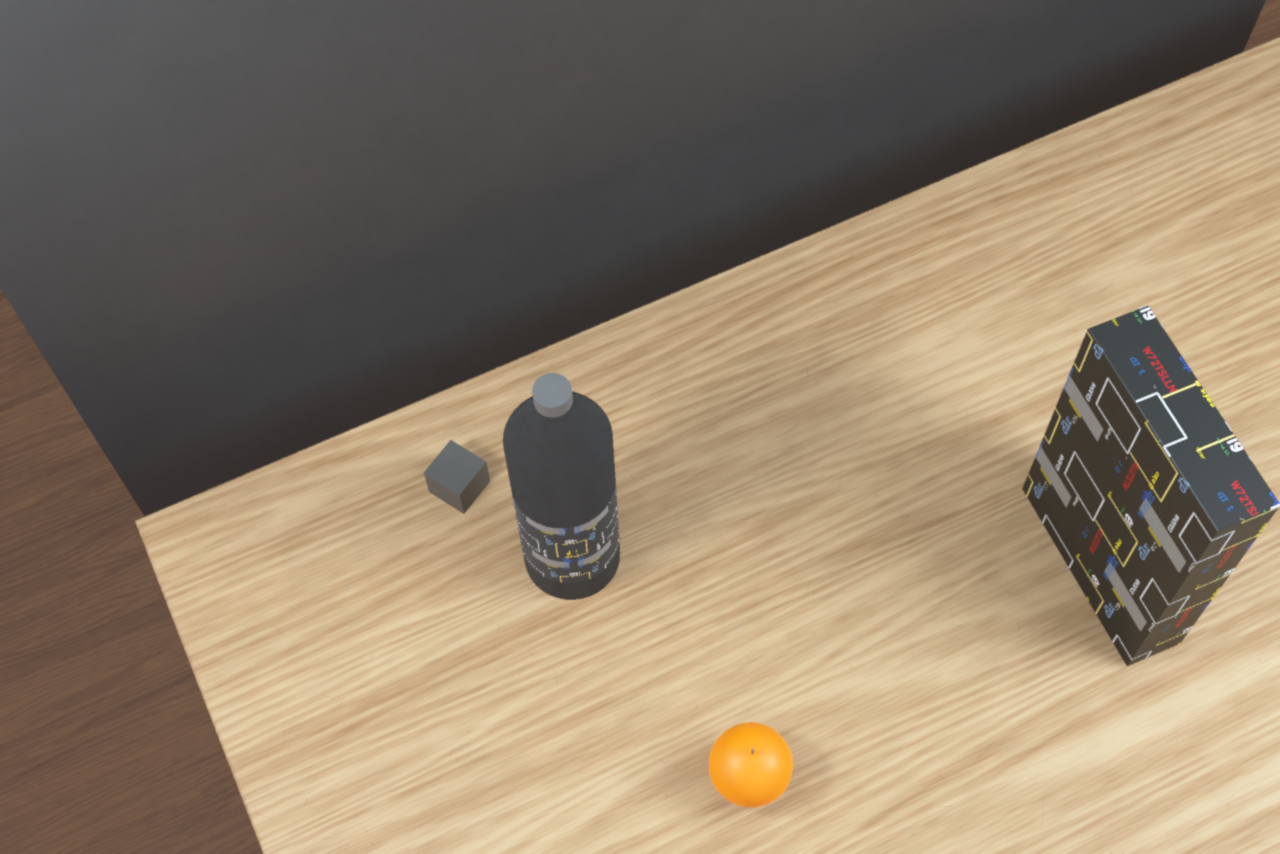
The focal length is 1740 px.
The camera sees the bottle seen at (564, 489) at a depth of 5 feet.
The distance between the camera and the cube seen at (457, 476) comes out to 5 feet.
